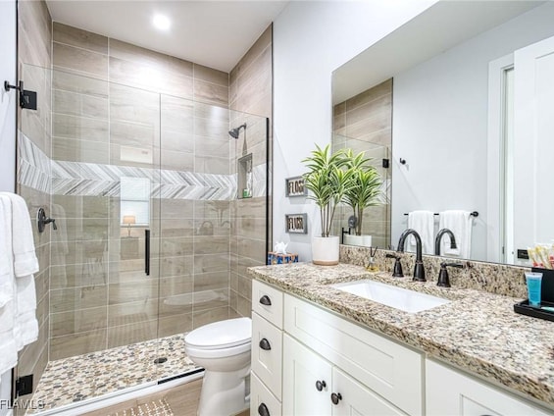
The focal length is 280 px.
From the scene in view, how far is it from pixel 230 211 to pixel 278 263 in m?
1.04

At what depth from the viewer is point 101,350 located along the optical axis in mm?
2441

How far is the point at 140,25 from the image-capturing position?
100 inches

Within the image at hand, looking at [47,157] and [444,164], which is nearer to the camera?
[444,164]

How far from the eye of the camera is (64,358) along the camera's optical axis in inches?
91.0

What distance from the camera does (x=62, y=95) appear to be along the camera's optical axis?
2293 mm

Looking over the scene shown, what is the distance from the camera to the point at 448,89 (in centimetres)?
120

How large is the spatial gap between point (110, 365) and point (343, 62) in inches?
109

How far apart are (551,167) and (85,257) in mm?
2952

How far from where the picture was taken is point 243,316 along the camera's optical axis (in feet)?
8.62

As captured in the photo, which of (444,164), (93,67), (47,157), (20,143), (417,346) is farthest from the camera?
(93,67)

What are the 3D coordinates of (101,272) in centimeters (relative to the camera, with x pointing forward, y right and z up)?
(247, -149, -55)

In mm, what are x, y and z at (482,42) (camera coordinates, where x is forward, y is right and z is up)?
(1075, 820, 657)

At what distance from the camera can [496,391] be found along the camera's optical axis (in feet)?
1.68

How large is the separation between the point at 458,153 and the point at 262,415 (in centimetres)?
149

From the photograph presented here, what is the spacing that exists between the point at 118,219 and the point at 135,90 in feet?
3.88

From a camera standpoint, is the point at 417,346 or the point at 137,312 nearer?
the point at 417,346

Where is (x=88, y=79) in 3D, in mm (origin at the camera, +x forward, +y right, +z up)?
(2418, -1564, 1067)

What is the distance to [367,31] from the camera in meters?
1.50

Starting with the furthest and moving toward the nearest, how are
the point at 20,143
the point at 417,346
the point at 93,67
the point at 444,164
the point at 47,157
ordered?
the point at 93,67
the point at 47,157
the point at 20,143
the point at 444,164
the point at 417,346

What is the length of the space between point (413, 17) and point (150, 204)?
233 centimetres

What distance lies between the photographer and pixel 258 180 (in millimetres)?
2586

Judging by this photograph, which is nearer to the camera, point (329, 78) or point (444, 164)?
point (444, 164)
